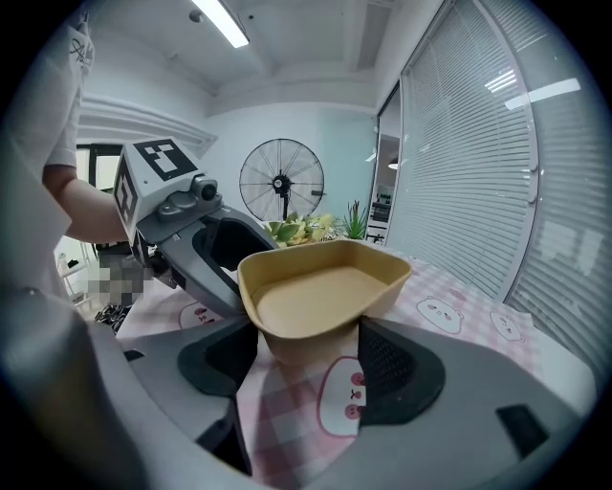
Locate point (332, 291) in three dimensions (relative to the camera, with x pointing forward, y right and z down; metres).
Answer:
(0.139, 0.025, 0.046)

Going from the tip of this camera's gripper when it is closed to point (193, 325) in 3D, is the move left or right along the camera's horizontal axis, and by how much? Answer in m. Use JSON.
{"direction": "left", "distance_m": 0.128}

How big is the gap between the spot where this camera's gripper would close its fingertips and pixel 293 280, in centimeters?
6.6

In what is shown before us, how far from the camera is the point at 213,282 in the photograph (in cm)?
9.7

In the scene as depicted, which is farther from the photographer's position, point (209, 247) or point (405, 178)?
point (405, 178)

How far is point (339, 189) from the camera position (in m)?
2.104

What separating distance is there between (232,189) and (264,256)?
2727 mm

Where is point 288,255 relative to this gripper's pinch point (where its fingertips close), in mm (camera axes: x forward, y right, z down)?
(58, -15, -41)

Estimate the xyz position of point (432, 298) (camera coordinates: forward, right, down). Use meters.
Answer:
(0.207, 0.231, 0.098)

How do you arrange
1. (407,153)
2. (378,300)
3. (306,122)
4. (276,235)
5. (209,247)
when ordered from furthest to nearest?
(306,122) > (407,153) > (276,235) > (209,247) > (378,300)

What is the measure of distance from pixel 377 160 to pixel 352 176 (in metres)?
0.460

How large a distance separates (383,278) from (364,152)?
7.837 ft

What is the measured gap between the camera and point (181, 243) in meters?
0.099

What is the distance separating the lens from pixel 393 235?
3.981 feet

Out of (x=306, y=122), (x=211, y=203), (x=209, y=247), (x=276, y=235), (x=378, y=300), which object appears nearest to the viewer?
(x=378, y=300)

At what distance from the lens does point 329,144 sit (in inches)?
75.10

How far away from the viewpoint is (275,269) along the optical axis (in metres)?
0.161

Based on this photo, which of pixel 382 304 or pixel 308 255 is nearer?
pixel 382 304

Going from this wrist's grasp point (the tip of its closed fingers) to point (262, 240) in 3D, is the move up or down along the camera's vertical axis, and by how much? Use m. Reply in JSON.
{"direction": "up", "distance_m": 0.058}

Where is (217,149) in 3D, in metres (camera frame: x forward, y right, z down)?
(2.137, -1.658, -1.758)

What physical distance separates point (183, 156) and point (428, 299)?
1.368 feet

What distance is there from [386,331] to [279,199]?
4.664 feet

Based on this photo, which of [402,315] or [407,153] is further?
[407,153]

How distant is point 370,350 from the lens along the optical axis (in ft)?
0.210

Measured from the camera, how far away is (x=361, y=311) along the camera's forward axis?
0.080m

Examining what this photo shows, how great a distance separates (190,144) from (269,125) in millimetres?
1607

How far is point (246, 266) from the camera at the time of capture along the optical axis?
132mm
